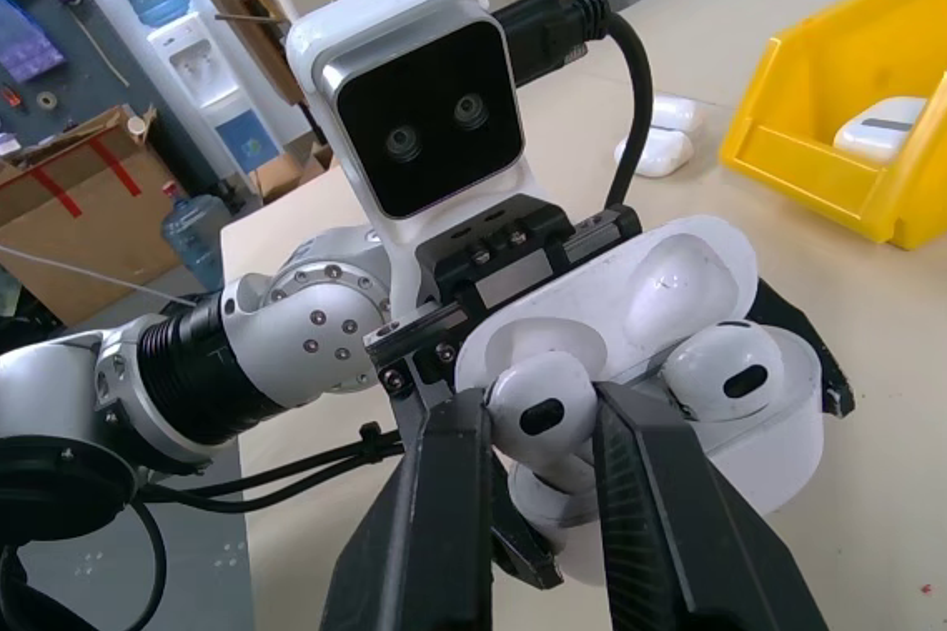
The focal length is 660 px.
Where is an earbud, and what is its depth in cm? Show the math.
Position in the image: (724, 372)
Edges: (704, 329), (746, 414)
Size in the image = √((746 - 704)² + (414 - 329)²) = 95 px
Actual size ≈ 1.7 cm
Depth = focal length × actual size / size in the image = 660 × 1.7 / 95 = 11.8 cm
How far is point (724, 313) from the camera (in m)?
0.120
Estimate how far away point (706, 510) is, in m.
0.067
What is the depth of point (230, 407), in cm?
25.8
